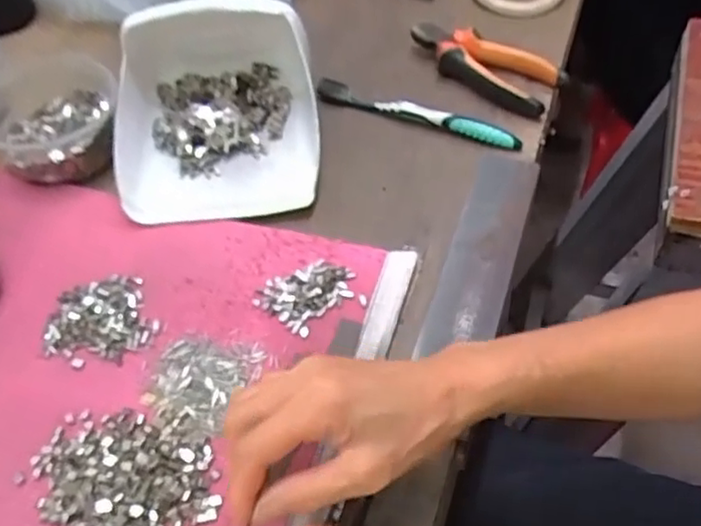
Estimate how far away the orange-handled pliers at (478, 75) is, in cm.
60.4
